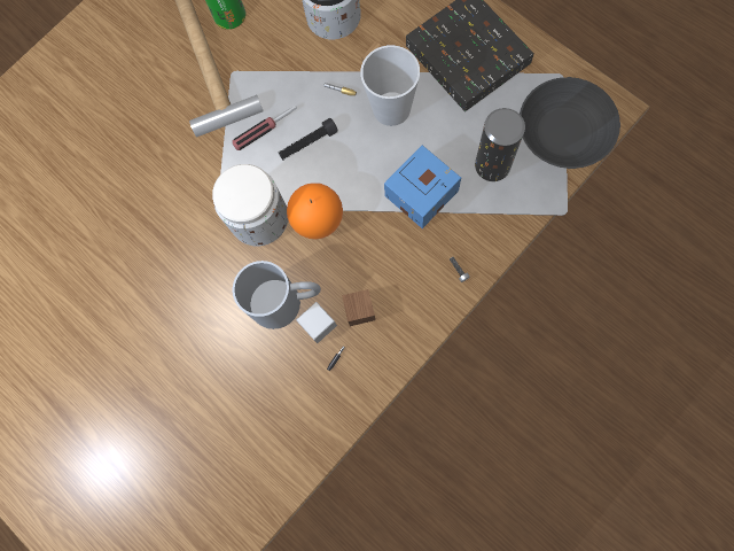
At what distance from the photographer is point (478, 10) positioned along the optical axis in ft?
3.441

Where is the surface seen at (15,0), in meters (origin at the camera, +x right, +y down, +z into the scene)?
(-1.040, -0.813, 2.018)

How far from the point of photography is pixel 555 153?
1013 mm

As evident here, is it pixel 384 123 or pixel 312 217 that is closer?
pixel 312 217

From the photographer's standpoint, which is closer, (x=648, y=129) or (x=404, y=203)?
(x=404, y=203)

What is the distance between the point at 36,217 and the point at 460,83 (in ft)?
2.217

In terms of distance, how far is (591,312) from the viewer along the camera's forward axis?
1698 millimetres

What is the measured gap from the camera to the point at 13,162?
1066 millimetres

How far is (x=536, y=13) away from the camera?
1910 millimetres

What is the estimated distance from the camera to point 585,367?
166.6 cm

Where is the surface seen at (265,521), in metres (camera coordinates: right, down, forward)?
(-0.136, 0.330, 0.915)

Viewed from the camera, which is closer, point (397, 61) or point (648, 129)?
point (397, 61)

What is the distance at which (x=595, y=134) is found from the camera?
1012 millimetres

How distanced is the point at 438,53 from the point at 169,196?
0.464 meters

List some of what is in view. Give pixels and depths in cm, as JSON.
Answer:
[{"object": "jar", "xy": [250, 204], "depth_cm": 90.6}, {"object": "mug", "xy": [267, 293], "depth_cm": 98.8}, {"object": "cube", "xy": [317, 323], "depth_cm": 93.8}, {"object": "hammer", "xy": [212, 79], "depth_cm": 105.1}]

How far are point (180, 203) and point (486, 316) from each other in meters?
0.918

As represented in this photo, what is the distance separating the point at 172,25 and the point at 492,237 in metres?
0.621

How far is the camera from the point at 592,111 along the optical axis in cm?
101.8
